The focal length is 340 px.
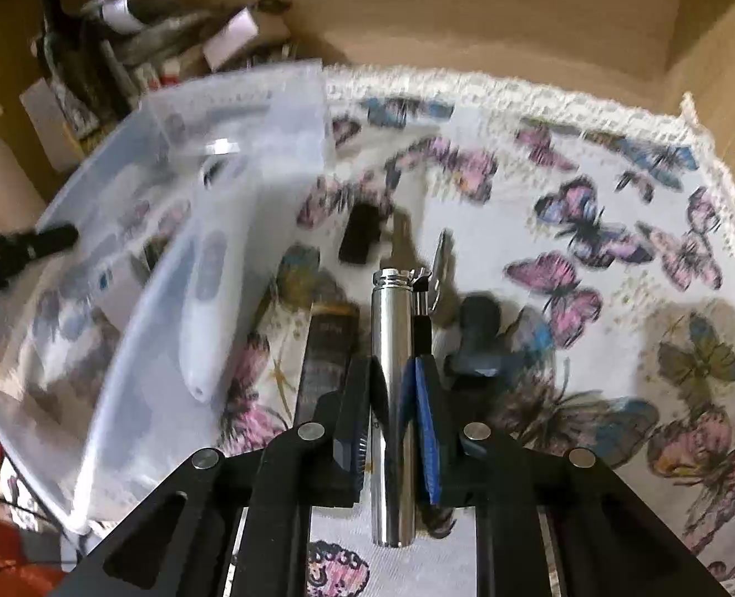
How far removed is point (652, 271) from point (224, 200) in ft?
0.84

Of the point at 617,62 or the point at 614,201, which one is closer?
the point at 614,201

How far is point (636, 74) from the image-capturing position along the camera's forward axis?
22.2cm

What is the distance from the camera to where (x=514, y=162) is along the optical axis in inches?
8.39

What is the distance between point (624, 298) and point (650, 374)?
0.05 m

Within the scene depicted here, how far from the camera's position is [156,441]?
14.0 centimetres

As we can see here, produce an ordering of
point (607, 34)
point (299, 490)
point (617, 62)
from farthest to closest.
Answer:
point (617, 62), point (607, 34), point (299, 490)

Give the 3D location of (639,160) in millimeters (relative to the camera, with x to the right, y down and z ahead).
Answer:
(226, -114, 201)

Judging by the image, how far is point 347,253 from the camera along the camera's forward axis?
18.6cm

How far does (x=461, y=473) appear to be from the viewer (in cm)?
6.7

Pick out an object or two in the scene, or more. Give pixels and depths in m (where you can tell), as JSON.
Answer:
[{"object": "small black block", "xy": [362, 234], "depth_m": 0.192}, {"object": "shiny silver metal cylinder", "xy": [393, 337], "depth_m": 0.114}, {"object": "butterfly cloth", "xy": [648, 304], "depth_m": 0.142}, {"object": "black-and-gold tube", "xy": [326, 348], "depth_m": 0.148}, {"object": "bin", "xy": [137, 304]}]

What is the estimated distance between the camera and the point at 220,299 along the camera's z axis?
0.521 ft

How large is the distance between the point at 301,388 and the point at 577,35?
39.5 centimetres

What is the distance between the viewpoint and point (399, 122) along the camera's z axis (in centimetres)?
25.3

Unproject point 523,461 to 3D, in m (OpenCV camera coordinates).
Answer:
(0.034, 0.036, 0.063)

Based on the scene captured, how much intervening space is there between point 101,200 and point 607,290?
0.38 metres

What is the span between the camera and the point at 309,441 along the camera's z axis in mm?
75

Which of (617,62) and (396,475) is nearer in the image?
(396,475)
